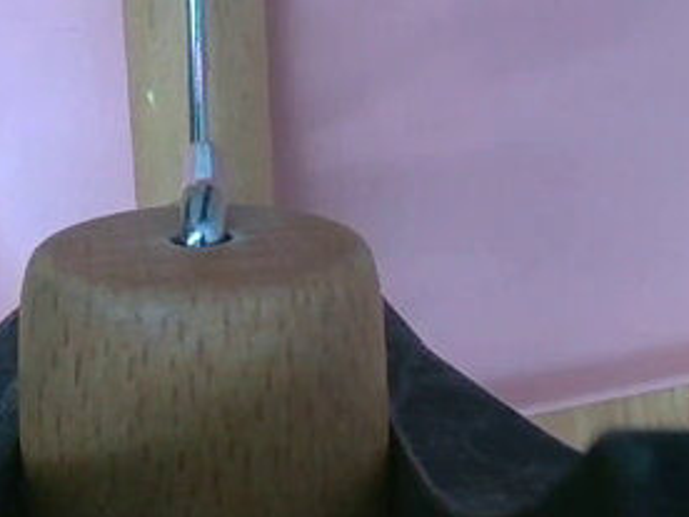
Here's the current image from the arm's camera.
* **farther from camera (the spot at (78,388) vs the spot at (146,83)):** The spot at (146,83)
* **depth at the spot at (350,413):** 8.8 cm
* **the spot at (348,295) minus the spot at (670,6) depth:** -15.7 cm
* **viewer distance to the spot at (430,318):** 27.4 cm
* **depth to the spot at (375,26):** 24.4 cm
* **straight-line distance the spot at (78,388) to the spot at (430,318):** 19.5 cm
